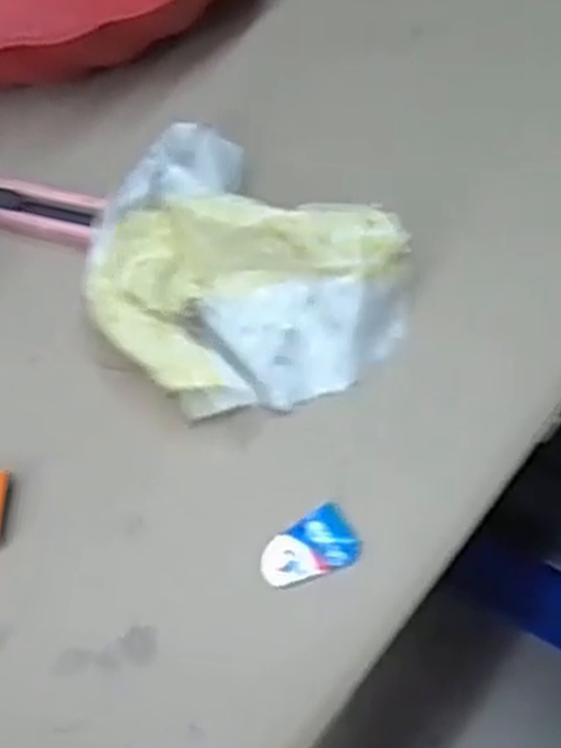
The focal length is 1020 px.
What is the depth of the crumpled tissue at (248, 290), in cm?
33.6
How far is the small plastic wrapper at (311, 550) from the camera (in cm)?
31.6
